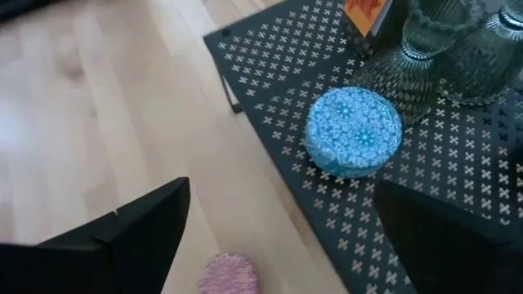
[INFO] further back: the purple-speckled holder at <230, 278> or the blue patterned round holder at <353, 131>: the purple-speckled holder
[INFO] the blue patterned round holder at <353, 131> breadth: 2.5 in
